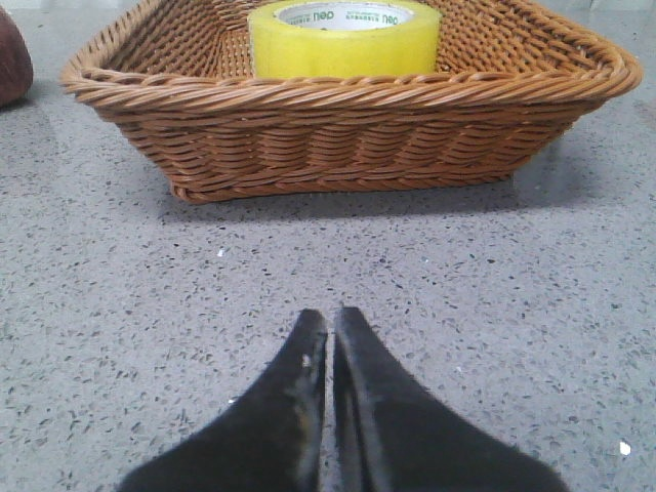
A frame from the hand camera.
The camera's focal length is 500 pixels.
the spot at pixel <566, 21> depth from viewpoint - 10.6 in
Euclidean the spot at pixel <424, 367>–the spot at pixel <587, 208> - 5.2 in
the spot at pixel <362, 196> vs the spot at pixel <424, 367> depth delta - 3.4 in
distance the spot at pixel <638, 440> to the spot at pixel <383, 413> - 4.6 in
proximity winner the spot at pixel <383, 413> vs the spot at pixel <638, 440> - the spot at pixel <383, 413>
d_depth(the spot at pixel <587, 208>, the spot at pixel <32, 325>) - 2.5 in
